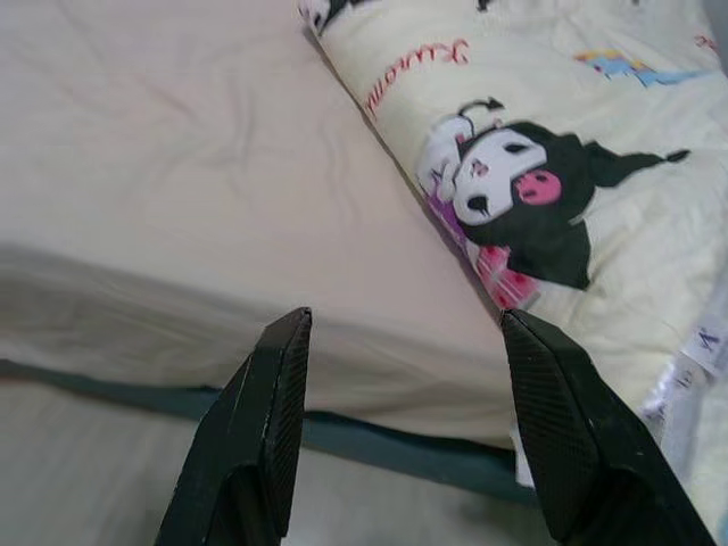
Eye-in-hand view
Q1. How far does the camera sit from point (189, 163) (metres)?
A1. Roughly 0.537 metres.

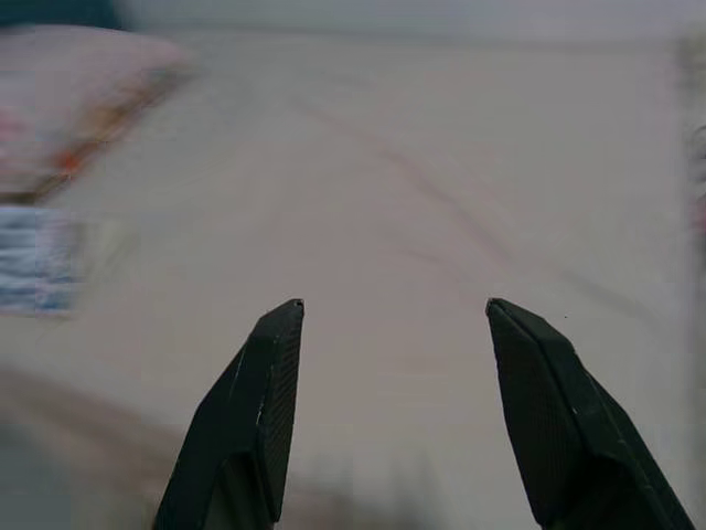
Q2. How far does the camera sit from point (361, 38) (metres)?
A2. Roughly 0.886 metres.

